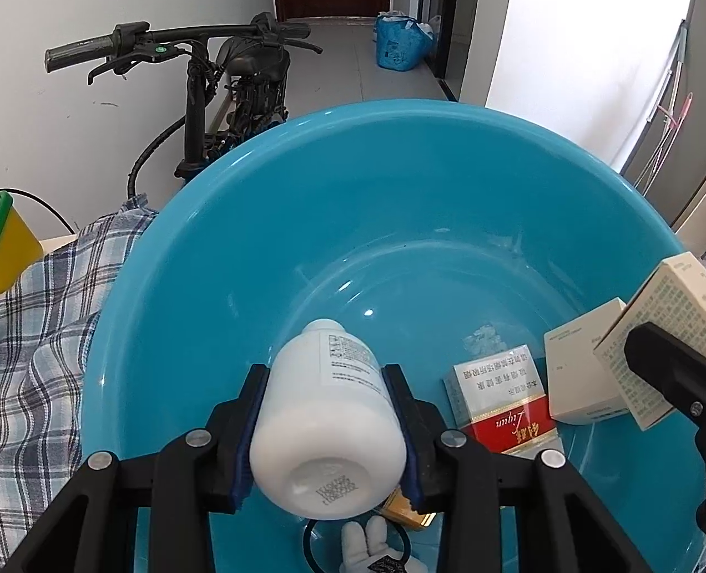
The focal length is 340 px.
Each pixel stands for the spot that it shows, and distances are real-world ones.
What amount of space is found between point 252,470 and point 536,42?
1.488 meters

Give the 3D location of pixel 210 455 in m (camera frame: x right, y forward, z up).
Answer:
(-0.033, 0.068, -0.040)

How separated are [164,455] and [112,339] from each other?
0.235 ft

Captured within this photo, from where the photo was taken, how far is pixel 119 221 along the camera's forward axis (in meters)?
0.235

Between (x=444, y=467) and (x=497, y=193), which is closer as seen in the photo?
(x=444, y=467)

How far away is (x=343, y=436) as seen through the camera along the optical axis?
0.069m

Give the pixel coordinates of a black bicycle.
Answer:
(226, 78)

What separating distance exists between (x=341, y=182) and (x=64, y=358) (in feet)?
0.735

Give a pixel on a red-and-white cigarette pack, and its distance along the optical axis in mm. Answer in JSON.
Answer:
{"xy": [501, 403], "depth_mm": 172}

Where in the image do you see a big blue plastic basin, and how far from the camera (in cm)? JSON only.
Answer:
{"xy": [382, 178], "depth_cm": 21.6}

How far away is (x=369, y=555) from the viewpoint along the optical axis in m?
0.131

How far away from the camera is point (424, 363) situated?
0.211 m

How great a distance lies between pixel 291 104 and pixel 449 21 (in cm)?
118.2

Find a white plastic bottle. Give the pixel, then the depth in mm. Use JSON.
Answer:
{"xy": [329, 428], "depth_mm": 69}

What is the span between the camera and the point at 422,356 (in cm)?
21.3

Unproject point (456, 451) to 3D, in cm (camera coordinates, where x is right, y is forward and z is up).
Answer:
(2.5, 7.1, -3.9)

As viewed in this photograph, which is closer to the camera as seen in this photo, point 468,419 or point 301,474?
point 301,474

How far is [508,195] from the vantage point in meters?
0.221

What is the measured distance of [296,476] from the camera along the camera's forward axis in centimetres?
6.8

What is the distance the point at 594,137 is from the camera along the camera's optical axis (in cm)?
125.8

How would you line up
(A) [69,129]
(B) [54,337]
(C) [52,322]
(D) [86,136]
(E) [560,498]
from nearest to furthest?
(E) [560,498] → (B) [54,337] → (C) [52,322] → (A) [69,129] → (D) [86,136]
